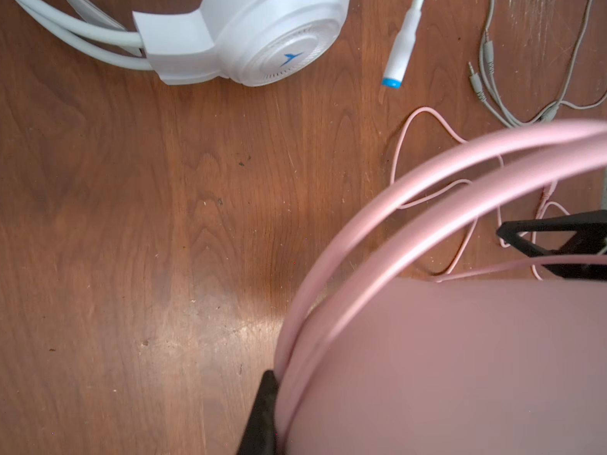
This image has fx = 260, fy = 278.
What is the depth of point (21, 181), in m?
0.16
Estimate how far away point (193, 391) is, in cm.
22.0
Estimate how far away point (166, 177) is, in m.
0.20
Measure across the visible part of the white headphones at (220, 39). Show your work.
Actual size ≈ 16.5 cm
Opposite edges: (61, 39), (335, 39)
Size in the image = 335 − 61 = 274 px
